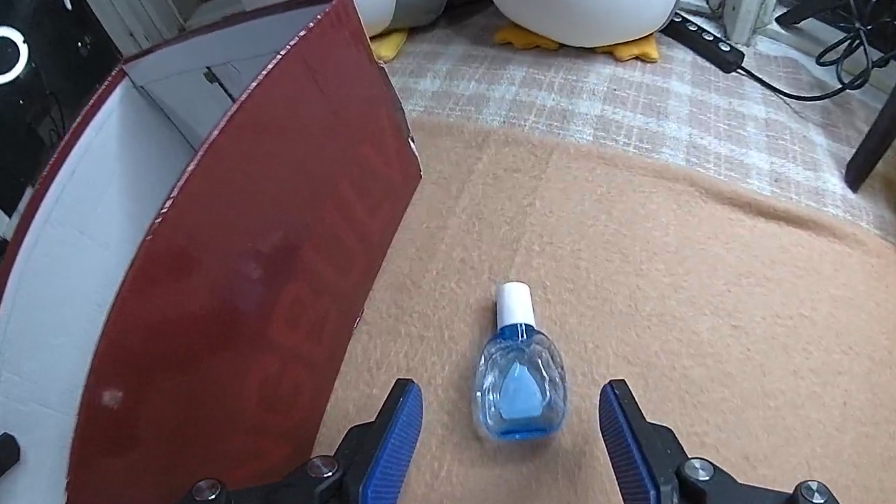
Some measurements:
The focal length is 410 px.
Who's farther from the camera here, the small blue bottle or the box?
Looks like the small blue bottle.

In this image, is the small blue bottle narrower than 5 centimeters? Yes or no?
yes

